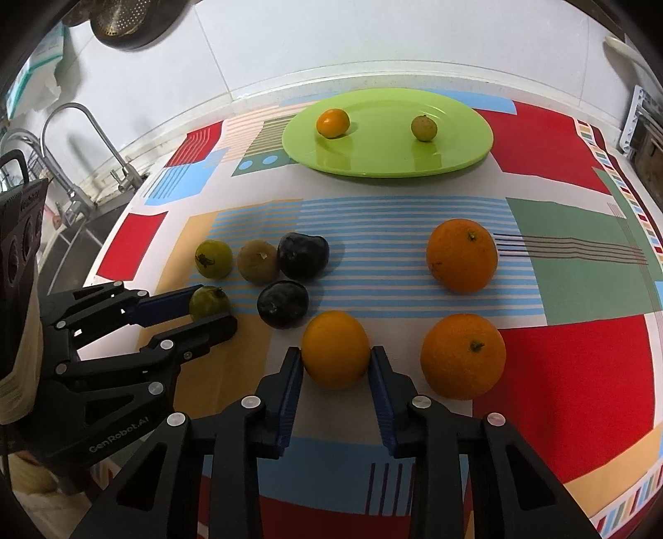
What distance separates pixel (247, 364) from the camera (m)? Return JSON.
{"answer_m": 0.137}
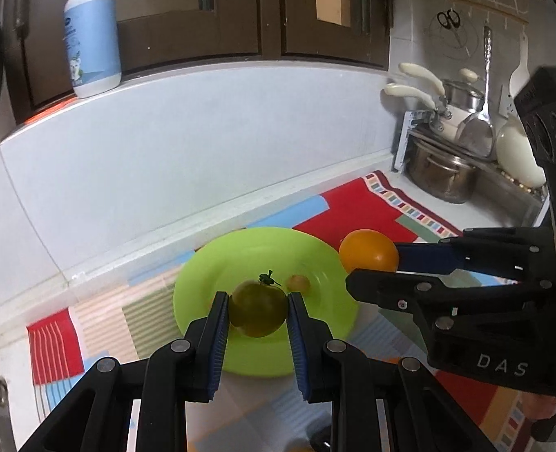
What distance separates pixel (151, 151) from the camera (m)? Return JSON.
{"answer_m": 0.247}
